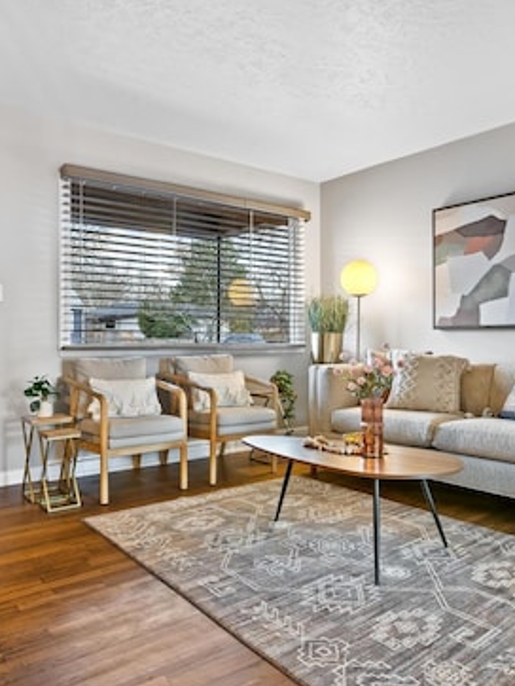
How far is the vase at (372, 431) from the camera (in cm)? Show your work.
Endpoints: (372, 397), (373, 458)
True span ≈ 28.4 cm
Apparent span = √((373 − 372)² + (458 − 397)²) = 61 px
Focal length ≈ 570 px
Depth = focal length × true span / apparent span = 570 × 28.4 / 61 = 265.4 cm
